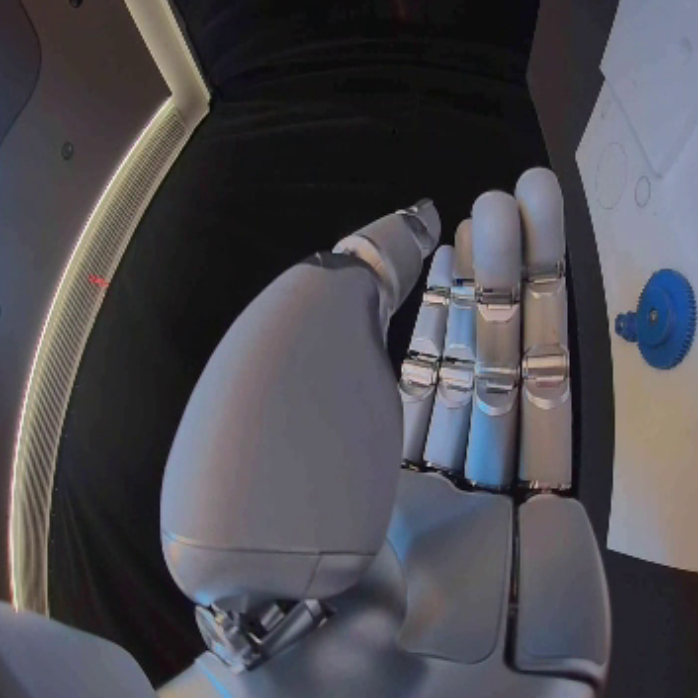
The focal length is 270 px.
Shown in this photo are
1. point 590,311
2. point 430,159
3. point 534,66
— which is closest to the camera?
point 590,311

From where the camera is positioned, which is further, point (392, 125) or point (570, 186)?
point (392, 125)

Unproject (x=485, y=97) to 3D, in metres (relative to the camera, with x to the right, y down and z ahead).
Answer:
(0.521, -0.767, 0.751)

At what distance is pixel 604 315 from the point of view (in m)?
0.20

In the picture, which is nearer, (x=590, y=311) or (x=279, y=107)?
(x=590, y=311)

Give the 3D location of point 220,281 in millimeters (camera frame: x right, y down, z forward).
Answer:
(-423, -168, 808)

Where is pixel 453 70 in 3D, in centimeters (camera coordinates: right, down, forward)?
(43.5, -93.9, 81.7)

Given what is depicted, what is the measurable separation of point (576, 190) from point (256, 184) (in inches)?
38.57

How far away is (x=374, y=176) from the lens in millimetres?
774

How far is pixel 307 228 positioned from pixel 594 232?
72.4 centimetres

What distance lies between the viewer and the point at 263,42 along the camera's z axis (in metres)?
1.00

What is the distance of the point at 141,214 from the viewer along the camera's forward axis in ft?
3.38

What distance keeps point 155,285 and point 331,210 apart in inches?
29.05

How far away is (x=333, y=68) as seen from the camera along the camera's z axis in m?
1.00

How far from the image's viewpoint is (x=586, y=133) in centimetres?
20.3

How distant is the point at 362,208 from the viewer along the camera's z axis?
2.460 ft

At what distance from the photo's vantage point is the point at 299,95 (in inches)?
39.33

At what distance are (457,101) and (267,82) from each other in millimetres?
1019

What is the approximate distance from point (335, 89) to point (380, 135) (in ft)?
1.24

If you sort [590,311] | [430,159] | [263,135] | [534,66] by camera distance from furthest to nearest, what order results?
[263,135] → [430,159] → [534,66] → [590,311]

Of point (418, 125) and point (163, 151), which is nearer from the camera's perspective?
point (418, 125)

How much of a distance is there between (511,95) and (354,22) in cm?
74.5

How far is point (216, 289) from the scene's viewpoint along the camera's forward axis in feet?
2.64
